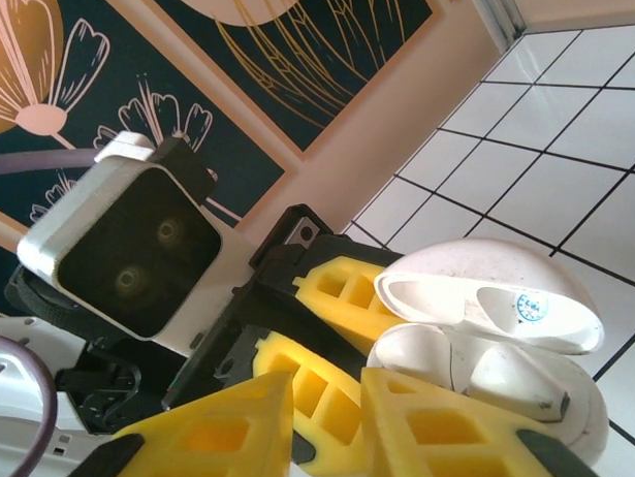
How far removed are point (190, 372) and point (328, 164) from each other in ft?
1.907

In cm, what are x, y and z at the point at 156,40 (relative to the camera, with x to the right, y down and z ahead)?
(-21.6, -26.5, 54.3)

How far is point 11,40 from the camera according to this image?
489mm

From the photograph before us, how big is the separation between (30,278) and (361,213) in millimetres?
514

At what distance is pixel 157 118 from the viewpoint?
577mm

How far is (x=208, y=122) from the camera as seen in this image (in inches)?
23.72

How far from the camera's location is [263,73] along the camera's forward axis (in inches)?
23.83

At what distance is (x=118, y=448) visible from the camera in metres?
0.060

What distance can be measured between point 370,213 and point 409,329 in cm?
55.2

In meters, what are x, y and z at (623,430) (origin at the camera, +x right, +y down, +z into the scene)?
(0.209, 0.131, 0.277)

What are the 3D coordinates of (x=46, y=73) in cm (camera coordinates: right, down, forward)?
(-34.4, -20.9, 51.3)

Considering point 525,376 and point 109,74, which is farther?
point 109,74

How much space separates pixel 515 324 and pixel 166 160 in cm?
10.6

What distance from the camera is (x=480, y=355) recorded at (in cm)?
8.5

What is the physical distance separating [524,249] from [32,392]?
0.903ft

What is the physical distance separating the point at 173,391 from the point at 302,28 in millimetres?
589

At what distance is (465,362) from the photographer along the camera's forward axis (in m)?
0.086

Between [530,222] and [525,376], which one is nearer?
[525,376]

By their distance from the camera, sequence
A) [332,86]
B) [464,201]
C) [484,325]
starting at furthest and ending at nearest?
[332,86] → [464,201] → [484,325]

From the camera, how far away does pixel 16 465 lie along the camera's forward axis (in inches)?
12.74

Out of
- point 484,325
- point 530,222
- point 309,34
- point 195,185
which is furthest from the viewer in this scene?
point 309,34

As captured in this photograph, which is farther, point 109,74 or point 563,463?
point 109,74

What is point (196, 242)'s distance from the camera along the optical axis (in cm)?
12.8
